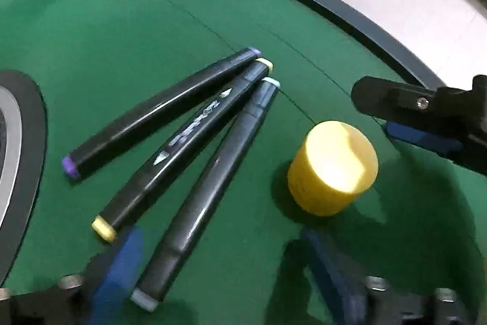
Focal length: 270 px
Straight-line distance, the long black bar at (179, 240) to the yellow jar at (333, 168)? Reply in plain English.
approx 77 millimetres
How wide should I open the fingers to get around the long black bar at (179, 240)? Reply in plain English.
It's about 15 millimetres across.
